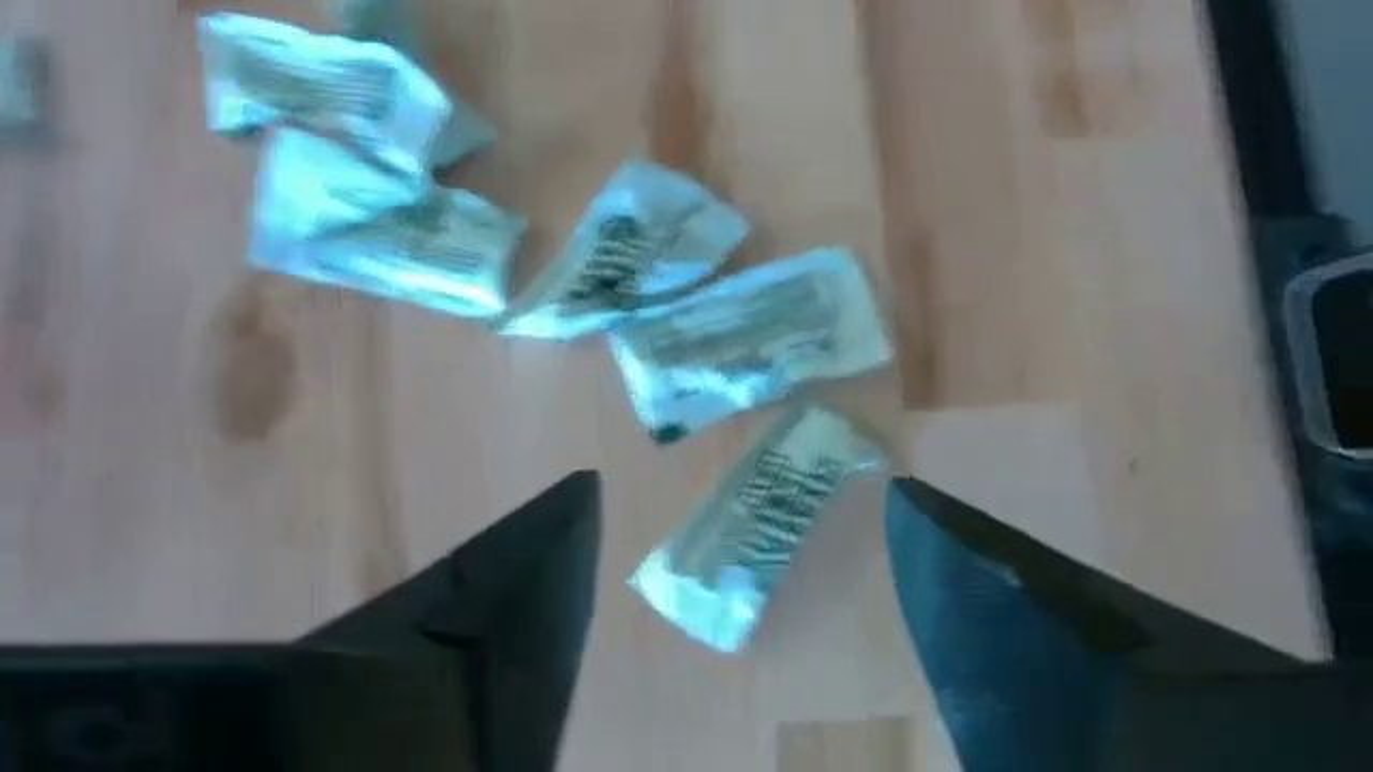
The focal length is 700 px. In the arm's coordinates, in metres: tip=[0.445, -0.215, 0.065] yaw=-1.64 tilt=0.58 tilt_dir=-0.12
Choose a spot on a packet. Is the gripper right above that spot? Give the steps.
Packet: at (709, 577)
Going straight down, the gripper lands at: (733, 525)
Offset right in the image ≈ -0.005 m
Offset up in the image ≈ -0.011 m
Image right, in the arm's axes = (cos(yaw), sin(yaw)) = (cos(-1.64), sin(-1.64)) = (-0.069, -0.998)
Image up, in the arm's axes = (-sin(yaw), cos(yaw)) = (0.998, -0.069)
Move = offset right × image right + offset up × image up = -0.005 × (-0.069, -0.998) + (-0.011) × (0.998, -0.069) = (-0.011, 0.006) m
Target = tip + move = (0.445, -0.215) + (-0.011, 0.006) = (0.434, -0.209) m
Distance to move = √((-0.011)² + 0.006²) = 0.013 m
Lined up (within 0.02 m)? 0.013 < 0.02, so yes
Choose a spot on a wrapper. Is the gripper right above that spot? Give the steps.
Wrapper: at (659, 232)
Going straight down, the gripper lands at: (733, 525)
Offset right in the image ≈ -0.016 m
Offset up in the image ≈ 0.070 m
Image right, in the arm's axes = (cos(yaw), sin(yaw)) = (cos(-1.64), sin(-1.64)) = (-0.069, -0.998)
Image up, in the arm's axes = (-sin(yaw), cos(yaw)) = (0.998, -0.069)
Move = offset right × image right + offset up × image up = -0.016 × (-0.069, -0.998) + 0.070 × (0.998, -0.069) = (0.071, 0.011) m
Target = tip + move = (0.445, -0.215) + (0.071, 0.011) = (0.516, -0.204) m
Distance to move = √(0.071² + 0.011²) = 0.072 m
Lined up (within 0.02 m)? 0.072 ≥ 0.02, so no
